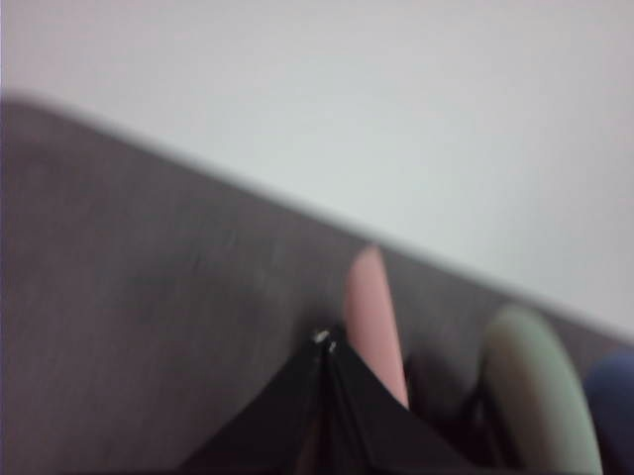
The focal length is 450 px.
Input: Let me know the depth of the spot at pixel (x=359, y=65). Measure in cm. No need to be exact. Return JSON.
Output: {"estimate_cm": 66}
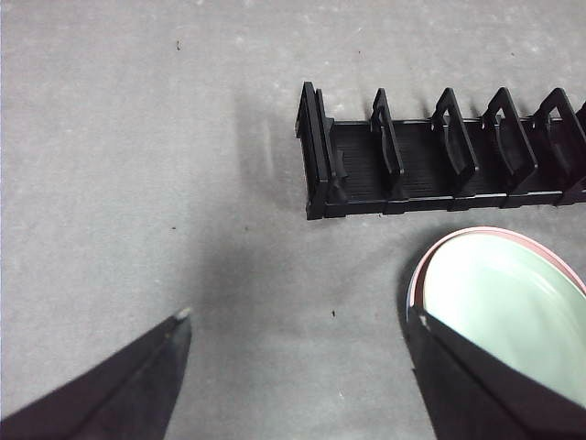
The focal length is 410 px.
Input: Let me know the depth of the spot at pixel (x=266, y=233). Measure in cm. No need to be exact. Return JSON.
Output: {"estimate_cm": 43}
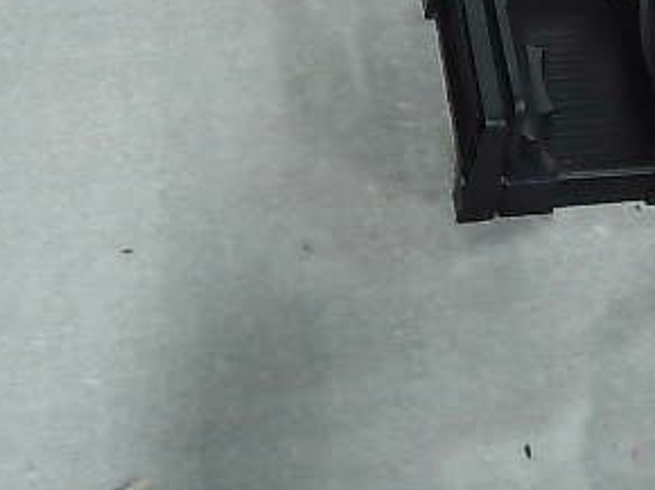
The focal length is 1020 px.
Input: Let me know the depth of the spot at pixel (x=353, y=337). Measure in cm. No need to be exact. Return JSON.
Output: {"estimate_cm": 41}
